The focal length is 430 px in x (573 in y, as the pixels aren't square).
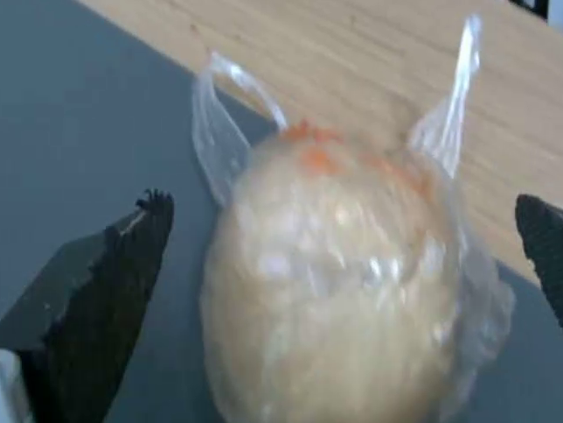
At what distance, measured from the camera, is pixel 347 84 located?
0.764 feet

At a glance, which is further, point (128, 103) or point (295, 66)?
point (295, 66)

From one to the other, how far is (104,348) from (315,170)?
6.0 centimetres

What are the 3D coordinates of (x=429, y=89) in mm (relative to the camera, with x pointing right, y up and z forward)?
(88, 54, 244)

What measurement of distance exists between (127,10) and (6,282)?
13.9 centimetres

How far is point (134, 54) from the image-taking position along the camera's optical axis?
21.5 cm

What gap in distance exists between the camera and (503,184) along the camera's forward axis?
0.207 metres

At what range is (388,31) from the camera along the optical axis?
275mm

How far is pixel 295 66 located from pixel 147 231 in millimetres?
147

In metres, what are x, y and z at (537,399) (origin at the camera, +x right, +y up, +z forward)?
(0.091, -0.050, 0.143)

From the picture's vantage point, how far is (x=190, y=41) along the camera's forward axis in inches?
9.11

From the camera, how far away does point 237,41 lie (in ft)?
0.785

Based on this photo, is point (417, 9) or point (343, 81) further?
point (417, 9)

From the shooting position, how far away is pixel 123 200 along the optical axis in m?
0.166

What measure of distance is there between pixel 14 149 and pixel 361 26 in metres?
0.198

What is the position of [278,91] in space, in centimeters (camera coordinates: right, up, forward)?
(-0.1, 4.6, 22.0)

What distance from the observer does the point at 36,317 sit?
3.08 inches

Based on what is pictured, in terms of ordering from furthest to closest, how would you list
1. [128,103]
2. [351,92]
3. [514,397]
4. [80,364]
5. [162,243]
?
1. [351,92]
2. [128,103]
3. [514,397]
4. [162,243]
5. [80,364]

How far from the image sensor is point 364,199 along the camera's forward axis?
0.113 meters

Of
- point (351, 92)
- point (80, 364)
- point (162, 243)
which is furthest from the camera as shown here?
point (351, 92)

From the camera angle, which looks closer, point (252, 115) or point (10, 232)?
point (10, 232)

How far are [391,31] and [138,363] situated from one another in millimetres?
220

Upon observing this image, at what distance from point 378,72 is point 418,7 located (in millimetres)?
87
